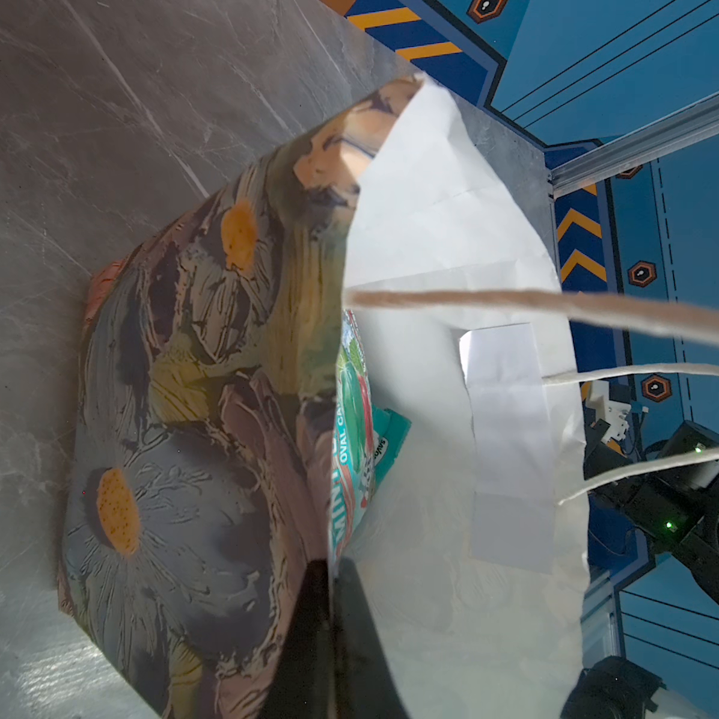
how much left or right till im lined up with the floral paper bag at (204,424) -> Just about 41 millimeters left.
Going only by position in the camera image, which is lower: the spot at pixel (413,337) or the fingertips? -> In the camera image, the fingertips appear lower than the spot at pixel (413,337).
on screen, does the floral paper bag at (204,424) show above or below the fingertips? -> In the 2D image, the floral paper bag at (204,424) is above the fingertips.
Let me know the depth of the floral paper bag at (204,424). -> I'd estimate 132 millimeters.
